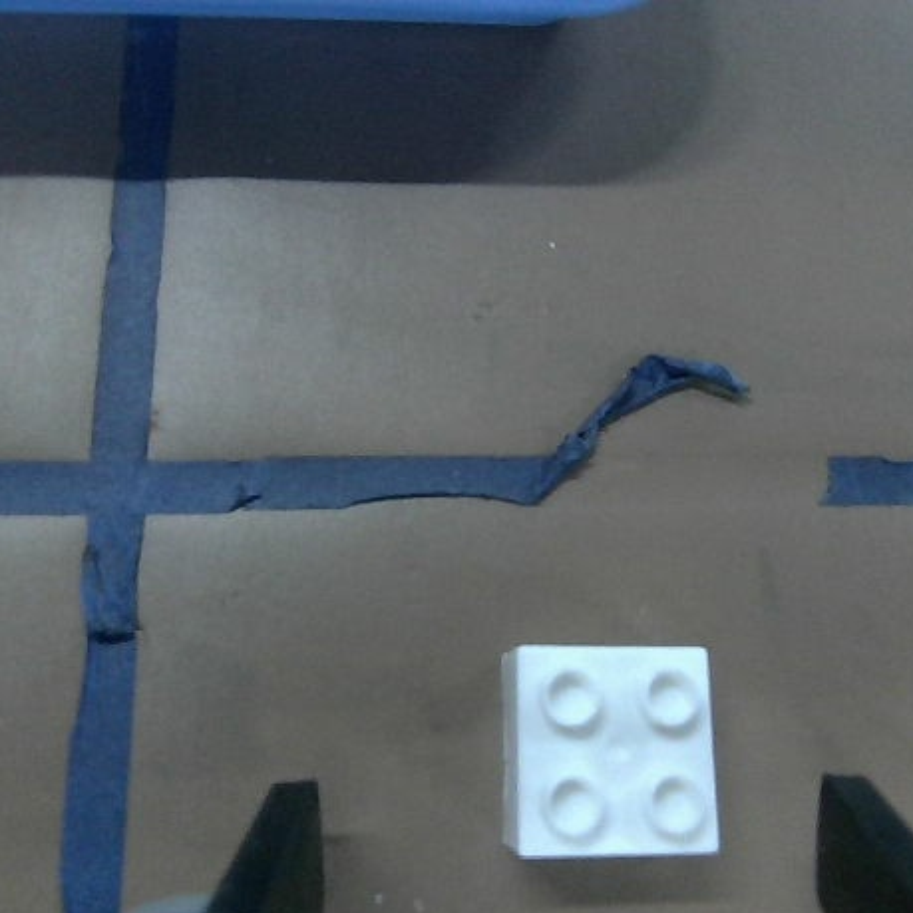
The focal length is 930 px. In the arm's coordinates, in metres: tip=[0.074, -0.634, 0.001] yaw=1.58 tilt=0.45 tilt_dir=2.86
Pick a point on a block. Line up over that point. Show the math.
Block: at (605, 725)
Spot straight below the gripper: (565, 810)
Error right in the image ≈ 0.004 m
Error up in the image ≈ 0.013 m
Image right, in the arm's axes = (cos(yaw), sin(yaw)) = (cos(1.58), sin(1.58)) = (-0.009, 1.000)
Image up, in the arm's axes = (-sin(yaw), cos(yaw)) = (-1.000, -0.009)
Move = error right × image right + error up × image up = 0.004 × (-0.009, 1.000) + 0.013 × (-1.000, -0.009) = (-0.013, 0.004) m
Target = tip + move = (0.074, -0.634) + (-0.013, 0.004) = (0.061, -0.630) m
Length of the move = √((-0.013)² + 0.004²) = 0.014 m
Lined up already (within 0.02 m)? 0.014 < 0.02, so yes
